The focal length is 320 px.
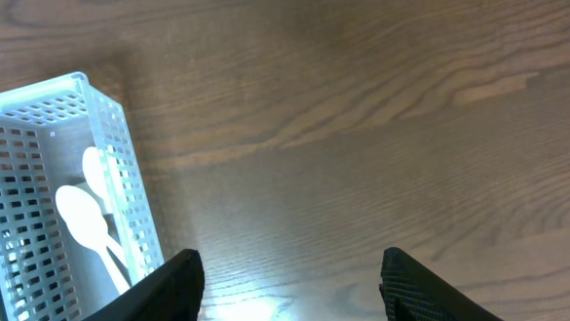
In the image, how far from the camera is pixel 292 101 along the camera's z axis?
15.46 inches

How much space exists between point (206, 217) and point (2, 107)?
232 mm

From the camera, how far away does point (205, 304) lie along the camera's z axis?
0.381 meters

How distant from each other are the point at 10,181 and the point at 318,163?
0.336 metres

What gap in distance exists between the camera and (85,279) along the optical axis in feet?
1.228

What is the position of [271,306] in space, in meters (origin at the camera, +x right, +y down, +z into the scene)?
(-0.016, 0.176, 0.382)

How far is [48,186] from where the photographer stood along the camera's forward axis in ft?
1.229

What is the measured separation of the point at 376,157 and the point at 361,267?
136 mm

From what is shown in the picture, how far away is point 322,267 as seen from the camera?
0.384m

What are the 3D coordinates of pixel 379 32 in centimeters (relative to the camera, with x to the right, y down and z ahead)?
(12.0, -16.2, 39.8)

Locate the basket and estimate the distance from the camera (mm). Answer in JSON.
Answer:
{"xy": [124, 169], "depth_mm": 344}

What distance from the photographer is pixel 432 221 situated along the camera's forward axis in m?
0.388

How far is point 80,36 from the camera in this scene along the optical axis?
1.292ft

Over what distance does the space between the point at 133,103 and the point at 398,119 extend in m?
0.330

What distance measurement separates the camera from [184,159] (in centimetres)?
38.8
